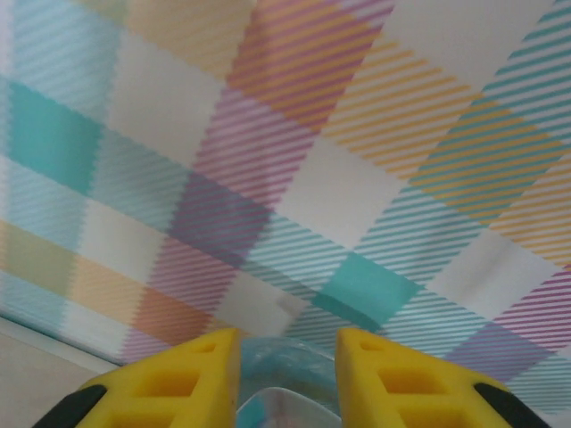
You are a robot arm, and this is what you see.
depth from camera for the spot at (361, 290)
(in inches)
14.8 inches
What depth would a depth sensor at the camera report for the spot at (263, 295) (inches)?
15.8 inches
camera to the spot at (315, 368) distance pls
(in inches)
12.7 inches
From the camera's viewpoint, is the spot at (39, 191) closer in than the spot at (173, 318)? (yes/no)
yes
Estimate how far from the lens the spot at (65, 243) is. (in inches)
15.9 inches
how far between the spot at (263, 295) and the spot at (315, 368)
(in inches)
4.2 inches
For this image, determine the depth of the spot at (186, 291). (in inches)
16.3 inches
